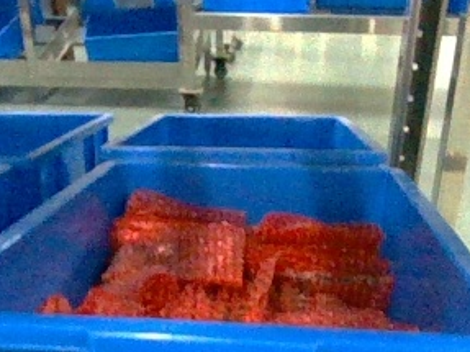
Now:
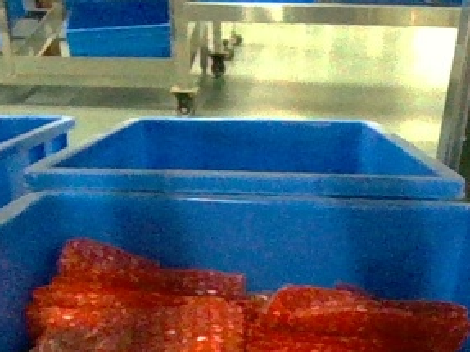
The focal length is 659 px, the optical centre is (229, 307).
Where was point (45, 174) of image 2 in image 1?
[115, 149]
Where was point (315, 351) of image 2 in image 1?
[287, 250]
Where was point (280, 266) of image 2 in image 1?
[269, 209]
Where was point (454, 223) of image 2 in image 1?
[378, 179]
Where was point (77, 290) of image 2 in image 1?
[141, 220]
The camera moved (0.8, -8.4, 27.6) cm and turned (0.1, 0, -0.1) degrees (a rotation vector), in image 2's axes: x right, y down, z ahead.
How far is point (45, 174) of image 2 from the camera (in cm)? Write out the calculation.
Same point in image 1: (115, 149)
Lens distortion: small
Without the rotation = (115, 149) rotated by (-0.1, 0, 0.1) degrees = (115, 150)
Disparity in x = 115 - 45 = 70 px
Pixels from centre = 115 - 229 = -114 px
Depth = (focal length · move right - pixels from centre · move ahead) / disparity = (659 · 0.8 - (-114) · 27.6) / 70 = (527.2 - (-3146.4)) / 70 = 3673.6 / 70 = 52.5 cm
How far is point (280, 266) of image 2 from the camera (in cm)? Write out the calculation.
Same point in image 1: (269, 209)
Lens distortion: small
Without the rotation = (269, 209) rotated by (-0.1, 0, 0.1) degrees = (269, 210)
Disparity in y = 210 - 266 = -56 px
Pixels from centre = 210 - 307 = -97 px
Depth = (focal length · move down - pixels from centre · move ahead) / disparity = (659 · (-8.4) - (-97) · 27.6) / (-56) = (-5535.6 - (-2677.2)) / (-56) = -2858.4 / (-56) = 51.0 cm
